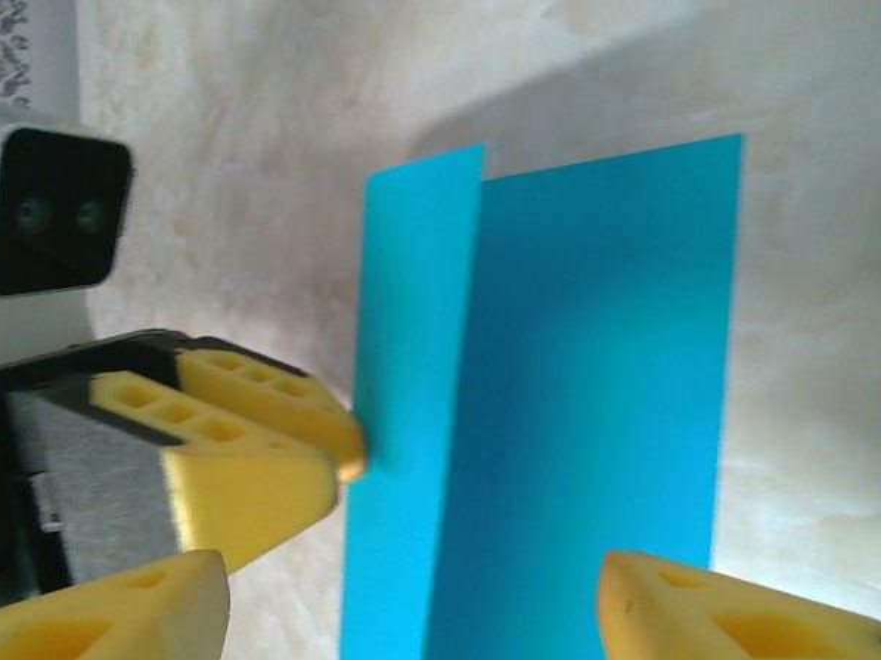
Q1. The teal paper at (539, 384) — depth? In mm, please. No need to be exact.
A1. 162

Q2. What lateral correction lines the TCP up with the teal paper at (539, 384)? In mm, please. No need to be exact.
A2. 36 right

